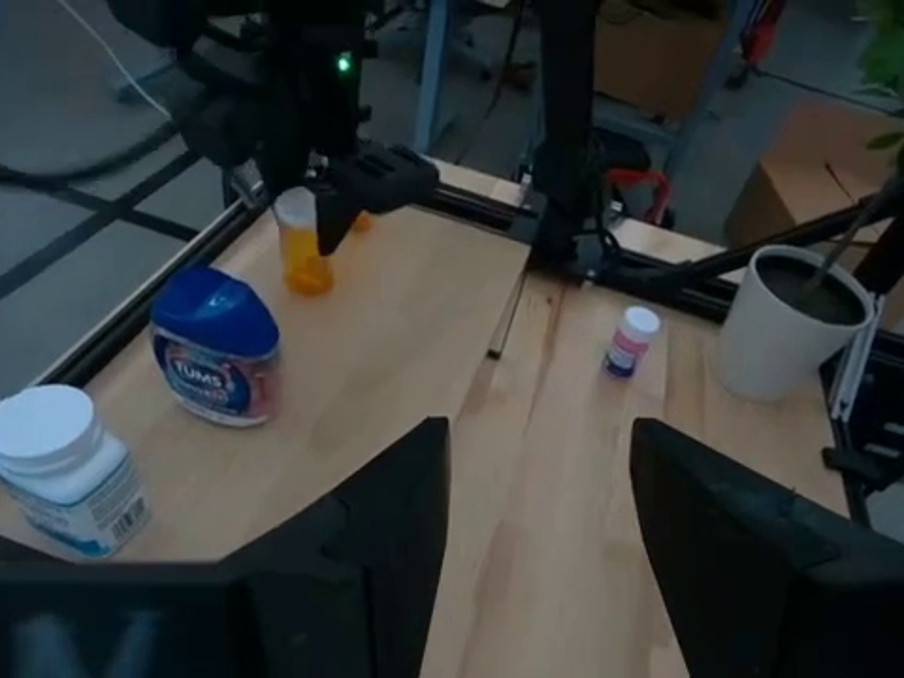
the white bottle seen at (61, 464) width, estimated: 0.049 m.
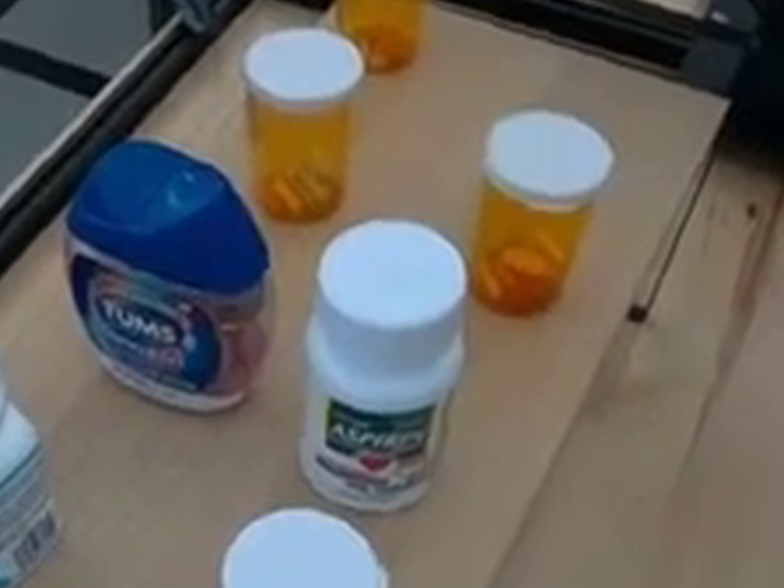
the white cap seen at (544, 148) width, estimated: 0.044 m.
